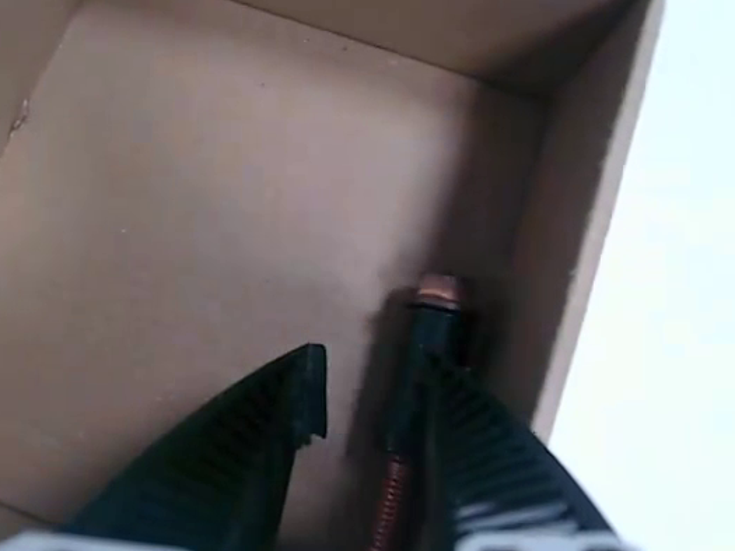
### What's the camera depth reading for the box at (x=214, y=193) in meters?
0.169 metres

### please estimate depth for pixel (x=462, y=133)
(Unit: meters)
0.172 metres

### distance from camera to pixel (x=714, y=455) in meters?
0.159 metres

